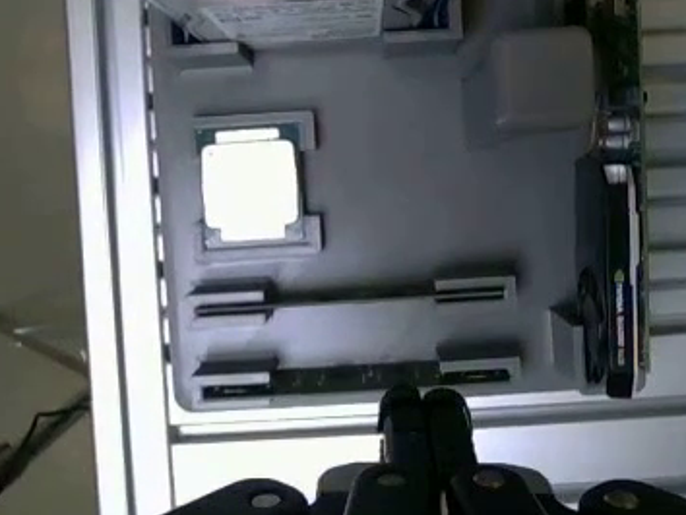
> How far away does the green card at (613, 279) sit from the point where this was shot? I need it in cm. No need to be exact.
28 centimeters.
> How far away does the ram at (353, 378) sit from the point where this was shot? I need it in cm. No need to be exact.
35 centimeters.
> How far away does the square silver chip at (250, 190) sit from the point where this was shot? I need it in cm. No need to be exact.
34 centimeters.
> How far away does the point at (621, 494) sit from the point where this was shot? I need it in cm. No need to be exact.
11 centimeters.
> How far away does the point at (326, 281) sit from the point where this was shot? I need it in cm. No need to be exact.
35 centimeters.
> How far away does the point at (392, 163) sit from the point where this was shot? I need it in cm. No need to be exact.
35 centimeters.
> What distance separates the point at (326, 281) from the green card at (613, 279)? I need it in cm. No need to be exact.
13 centimeters.
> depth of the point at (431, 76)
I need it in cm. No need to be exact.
34 centimeters.
